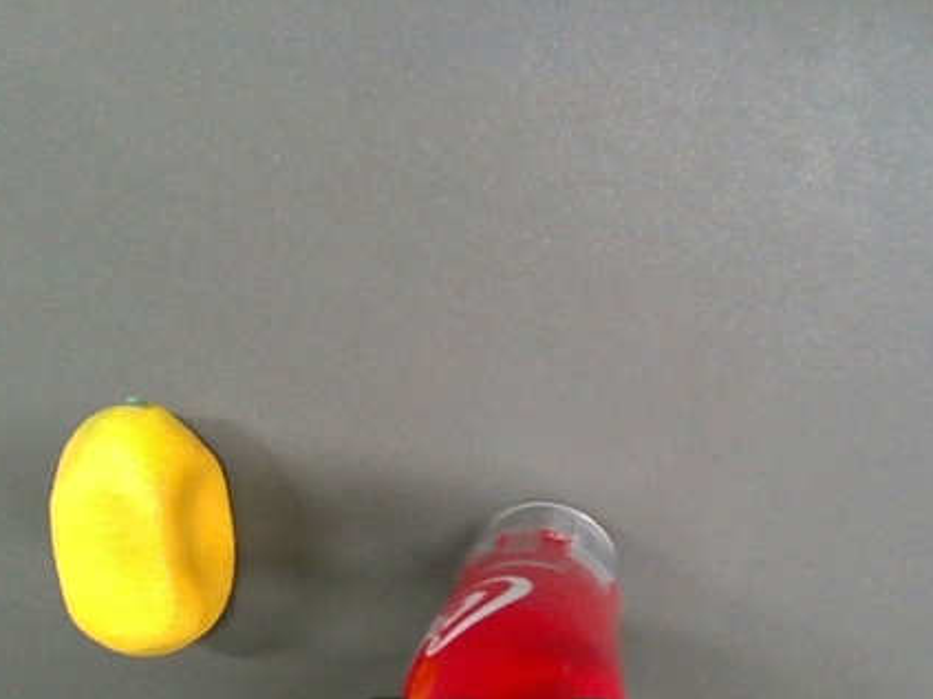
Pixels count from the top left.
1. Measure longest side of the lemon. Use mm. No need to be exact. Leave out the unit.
77
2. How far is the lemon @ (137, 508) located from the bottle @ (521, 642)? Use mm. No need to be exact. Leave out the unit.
137
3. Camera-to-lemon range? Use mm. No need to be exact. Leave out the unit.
242
